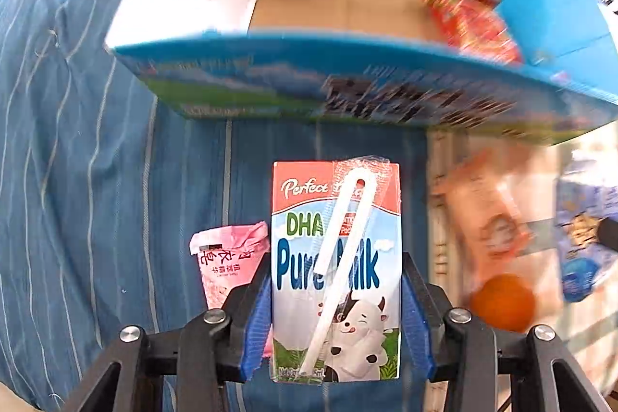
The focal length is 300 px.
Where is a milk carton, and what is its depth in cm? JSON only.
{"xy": [360, 348], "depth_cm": 9.3}
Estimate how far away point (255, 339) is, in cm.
7.0
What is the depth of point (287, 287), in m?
0.097
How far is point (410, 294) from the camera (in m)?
0.087
